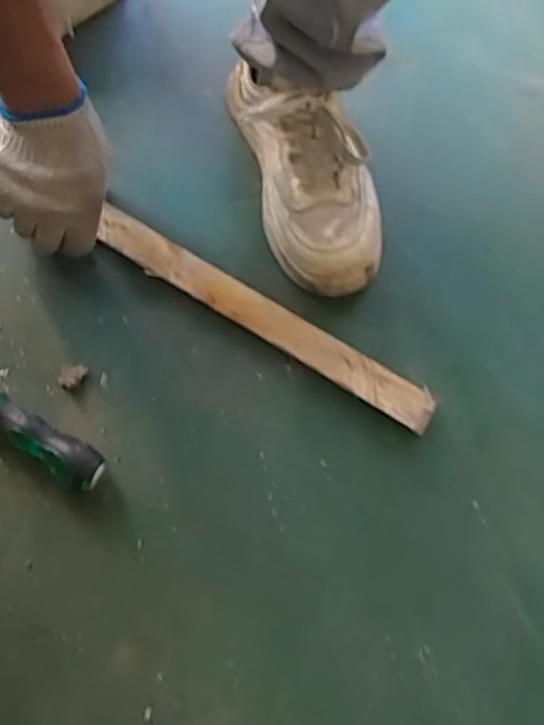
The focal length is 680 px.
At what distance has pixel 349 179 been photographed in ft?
1.970

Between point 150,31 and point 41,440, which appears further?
point 150,31

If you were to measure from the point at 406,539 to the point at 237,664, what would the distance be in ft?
0.524

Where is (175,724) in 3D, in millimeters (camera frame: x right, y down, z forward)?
(-69, 252, 487)

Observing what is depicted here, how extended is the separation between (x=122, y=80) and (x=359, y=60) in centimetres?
27.1

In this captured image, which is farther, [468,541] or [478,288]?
[478,288]

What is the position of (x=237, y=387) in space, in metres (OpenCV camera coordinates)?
(-0.031, 0.020, 0.574)

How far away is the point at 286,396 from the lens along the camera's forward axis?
57.2cm

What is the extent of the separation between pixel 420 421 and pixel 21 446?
0.320 m

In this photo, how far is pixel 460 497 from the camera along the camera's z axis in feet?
1.859

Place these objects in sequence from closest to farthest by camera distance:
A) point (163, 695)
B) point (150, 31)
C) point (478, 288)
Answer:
point (163, 695) < point (478, 288) < point (150, 31)

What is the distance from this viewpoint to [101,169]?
54.0 centimetres

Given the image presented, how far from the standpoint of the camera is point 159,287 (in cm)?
59.4

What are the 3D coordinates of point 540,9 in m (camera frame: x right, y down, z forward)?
(0.308, -0.409, 0.790)

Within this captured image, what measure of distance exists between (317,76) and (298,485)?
327 millimetres

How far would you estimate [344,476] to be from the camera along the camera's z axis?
1.844 feet

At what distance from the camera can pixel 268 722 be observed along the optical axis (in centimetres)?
49.5

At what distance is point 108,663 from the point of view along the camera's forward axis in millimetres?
497

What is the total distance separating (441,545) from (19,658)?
1.076ft

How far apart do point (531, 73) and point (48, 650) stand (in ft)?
2.391

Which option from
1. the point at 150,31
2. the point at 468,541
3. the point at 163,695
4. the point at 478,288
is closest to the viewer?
the point at 163,695

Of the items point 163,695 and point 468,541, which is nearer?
point 163,695

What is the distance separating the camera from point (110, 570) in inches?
20.35
